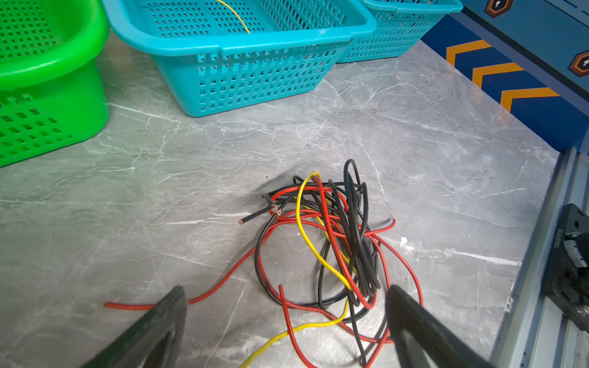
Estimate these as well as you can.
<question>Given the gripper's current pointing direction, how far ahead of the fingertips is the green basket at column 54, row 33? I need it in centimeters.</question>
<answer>23.5 centimeters</answer>
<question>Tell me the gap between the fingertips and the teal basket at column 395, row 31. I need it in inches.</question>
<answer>16.6 inches</answer>
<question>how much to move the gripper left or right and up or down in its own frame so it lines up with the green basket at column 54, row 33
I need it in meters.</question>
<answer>0.283 meters to the left, 0.125 meters up</answer>
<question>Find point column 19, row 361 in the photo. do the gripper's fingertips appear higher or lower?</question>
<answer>higher</answer>
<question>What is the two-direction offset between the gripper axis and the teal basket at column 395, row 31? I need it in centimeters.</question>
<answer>18.1 centimeters to the right, 14.2 centimeters up</answer>
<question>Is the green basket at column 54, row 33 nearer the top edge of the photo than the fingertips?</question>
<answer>yes</answer>
